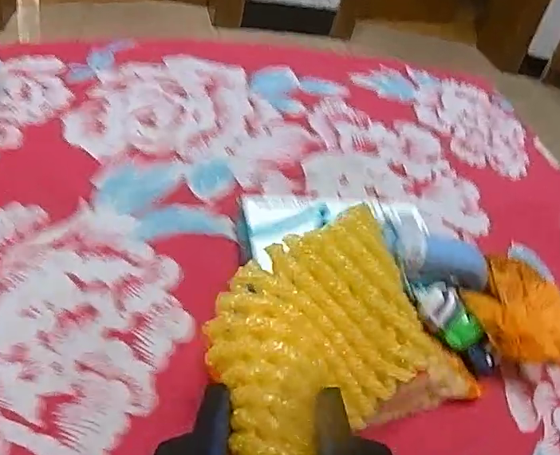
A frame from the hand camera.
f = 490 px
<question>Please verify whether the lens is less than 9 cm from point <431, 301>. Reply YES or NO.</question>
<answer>NO</answer>
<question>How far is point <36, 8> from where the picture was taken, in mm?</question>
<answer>around 1644 mm</answer>
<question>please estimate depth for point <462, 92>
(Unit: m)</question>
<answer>around 0.408 m</answer>
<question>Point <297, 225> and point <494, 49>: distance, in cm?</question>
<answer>around 235.7 cm</answer>
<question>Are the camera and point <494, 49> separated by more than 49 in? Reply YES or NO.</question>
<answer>YES</answer>
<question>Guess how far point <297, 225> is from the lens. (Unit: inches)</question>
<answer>around 8.3 in</answer>
